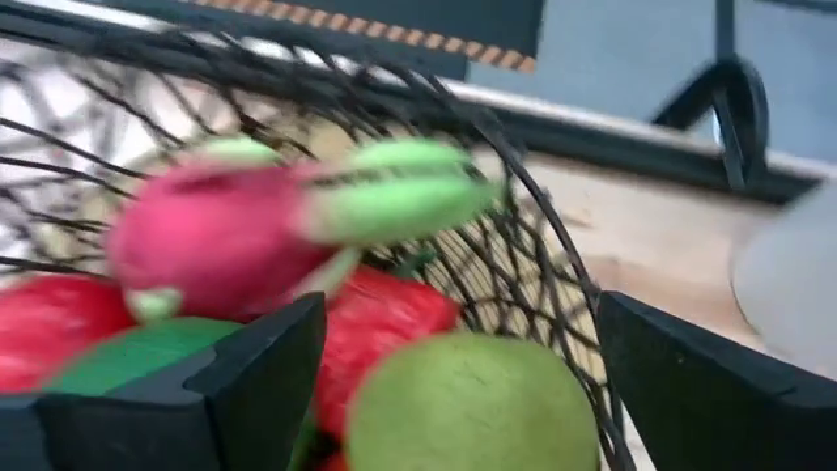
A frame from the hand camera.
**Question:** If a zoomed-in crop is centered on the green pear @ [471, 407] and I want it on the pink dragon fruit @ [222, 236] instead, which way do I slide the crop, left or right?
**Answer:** Left.

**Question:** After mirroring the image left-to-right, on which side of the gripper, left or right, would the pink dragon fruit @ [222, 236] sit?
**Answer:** Right.

